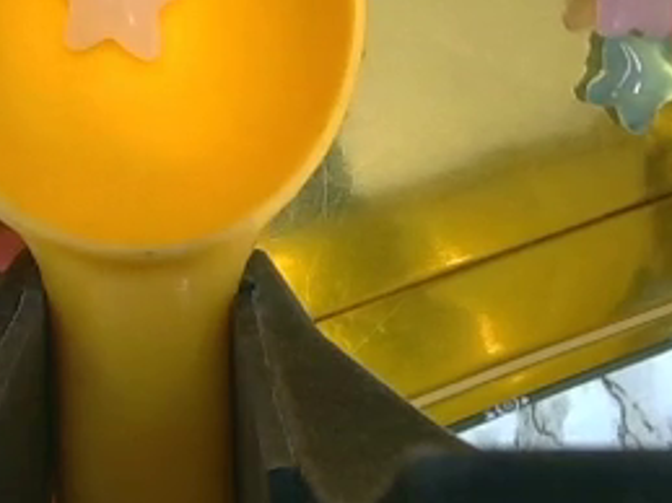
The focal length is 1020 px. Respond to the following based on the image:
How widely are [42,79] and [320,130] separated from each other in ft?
0.12

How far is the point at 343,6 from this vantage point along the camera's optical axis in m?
0.13

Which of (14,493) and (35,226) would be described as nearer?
(14,493)

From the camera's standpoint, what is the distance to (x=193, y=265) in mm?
120

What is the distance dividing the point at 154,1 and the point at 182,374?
5.0 centimetres

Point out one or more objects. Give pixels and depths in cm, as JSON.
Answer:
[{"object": "yellow-orange scoop", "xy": [136, 141], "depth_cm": 12.8}]

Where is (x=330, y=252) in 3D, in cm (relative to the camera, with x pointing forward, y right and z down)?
(19.3, -0.1, 0.0)

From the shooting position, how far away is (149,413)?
0.12 m

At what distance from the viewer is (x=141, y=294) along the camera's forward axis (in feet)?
0.39

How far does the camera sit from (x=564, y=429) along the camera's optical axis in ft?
0.77

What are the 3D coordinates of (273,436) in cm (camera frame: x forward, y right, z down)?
(8.5, -0.5, 1.5)

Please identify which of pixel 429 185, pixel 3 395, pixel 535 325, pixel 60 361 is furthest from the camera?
pixel 429 185

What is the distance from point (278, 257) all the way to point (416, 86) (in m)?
0.04

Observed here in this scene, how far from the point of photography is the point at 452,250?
7.92 inches

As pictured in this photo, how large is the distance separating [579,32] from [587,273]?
47 millimetres

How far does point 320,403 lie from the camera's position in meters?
0.09

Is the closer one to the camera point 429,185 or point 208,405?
point 208,405

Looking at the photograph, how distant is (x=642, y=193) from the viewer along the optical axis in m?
0.21
